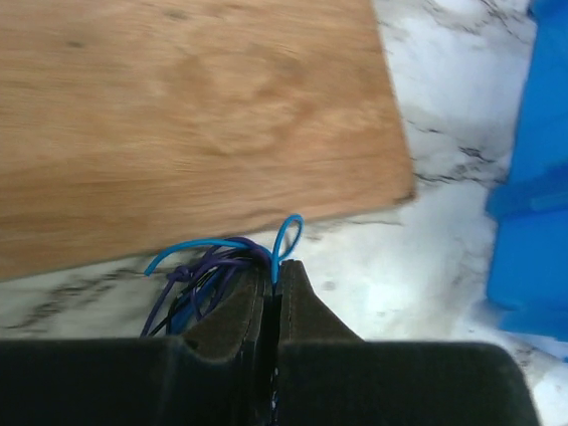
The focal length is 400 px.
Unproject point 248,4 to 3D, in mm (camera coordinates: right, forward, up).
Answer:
(-14, 157, 83)

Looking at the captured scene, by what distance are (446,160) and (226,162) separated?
0.116 meters

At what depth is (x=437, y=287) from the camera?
182 mm

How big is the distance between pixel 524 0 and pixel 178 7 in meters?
0.218

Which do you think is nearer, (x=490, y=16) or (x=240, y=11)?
(x=240, y=11)

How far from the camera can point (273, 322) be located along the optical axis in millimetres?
95

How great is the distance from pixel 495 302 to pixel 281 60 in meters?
0.148

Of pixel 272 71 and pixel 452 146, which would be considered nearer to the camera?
pixel 272 71

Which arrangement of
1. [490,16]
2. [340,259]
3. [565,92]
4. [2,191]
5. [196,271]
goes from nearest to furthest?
[2,191] → [196,271] → [340,259] → [565,92] → [490,16]

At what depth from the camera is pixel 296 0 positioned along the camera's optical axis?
165 mm

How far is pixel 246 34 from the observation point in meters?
0.155

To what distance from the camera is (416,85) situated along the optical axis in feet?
0.650

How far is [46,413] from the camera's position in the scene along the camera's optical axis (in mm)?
31

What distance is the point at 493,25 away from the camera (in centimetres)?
22.6

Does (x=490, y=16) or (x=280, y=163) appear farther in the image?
(x=490, y=16)

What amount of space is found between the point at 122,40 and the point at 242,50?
0.043m

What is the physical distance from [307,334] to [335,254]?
8.9 cm

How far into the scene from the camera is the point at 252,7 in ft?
0.516

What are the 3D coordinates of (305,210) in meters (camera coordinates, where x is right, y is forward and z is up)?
(0.008, 0.152, 0.001)

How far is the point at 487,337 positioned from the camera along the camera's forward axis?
0.187 metres

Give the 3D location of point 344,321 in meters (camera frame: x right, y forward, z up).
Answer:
(0.025, 0.163, -0.045)

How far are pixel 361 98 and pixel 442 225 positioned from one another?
73 millimetres

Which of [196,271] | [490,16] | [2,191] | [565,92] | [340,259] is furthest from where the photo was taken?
[490,16]
